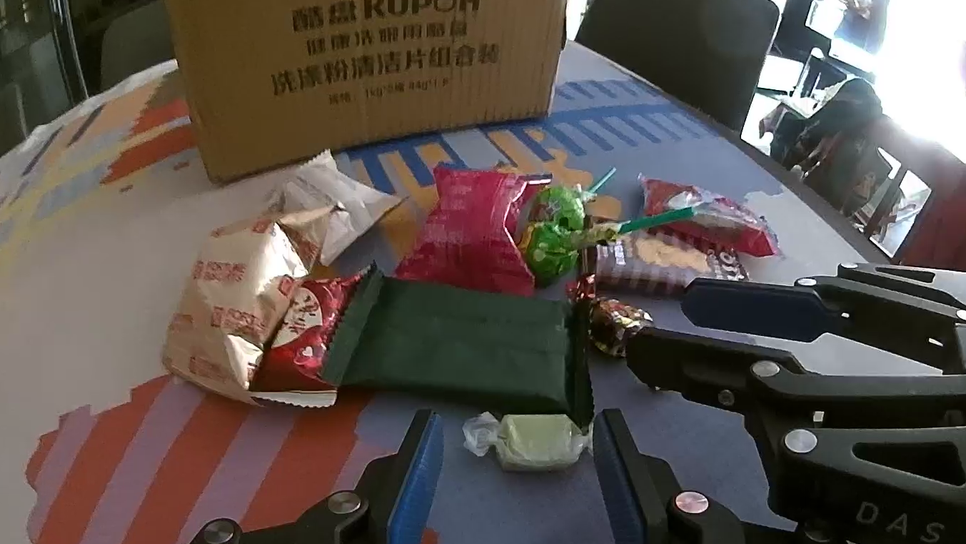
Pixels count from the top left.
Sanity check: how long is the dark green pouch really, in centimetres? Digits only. 8.7
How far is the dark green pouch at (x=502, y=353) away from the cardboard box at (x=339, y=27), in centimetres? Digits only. 18.5
